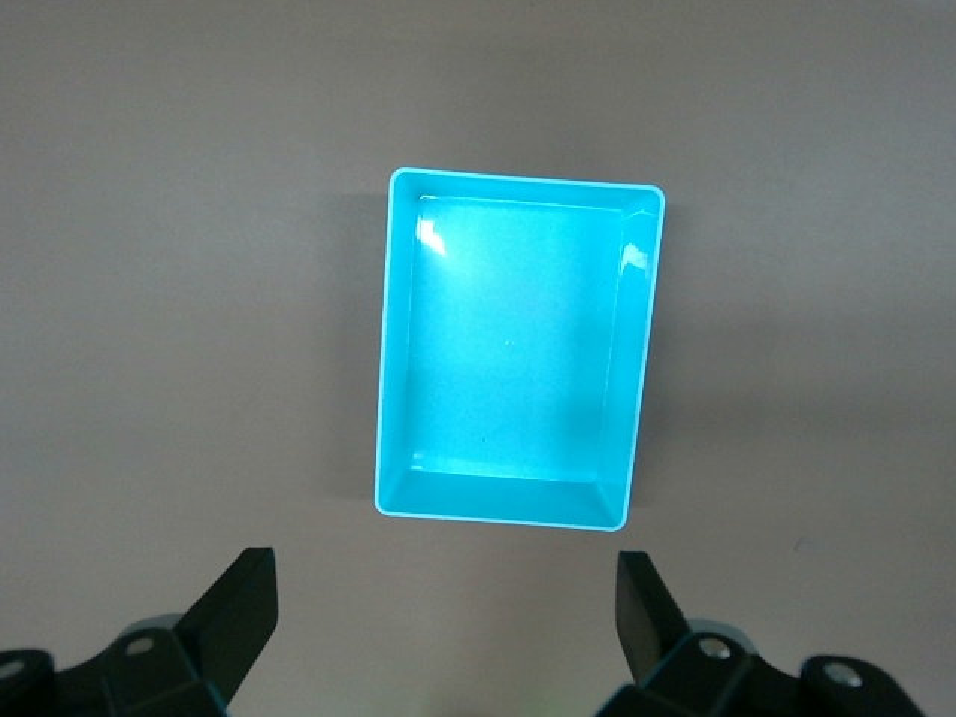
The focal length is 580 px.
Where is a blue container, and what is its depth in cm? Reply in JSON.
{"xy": [516, 324], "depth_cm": 62.3}
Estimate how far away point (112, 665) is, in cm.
10.2
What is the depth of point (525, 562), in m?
0.67
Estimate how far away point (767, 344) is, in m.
0.63
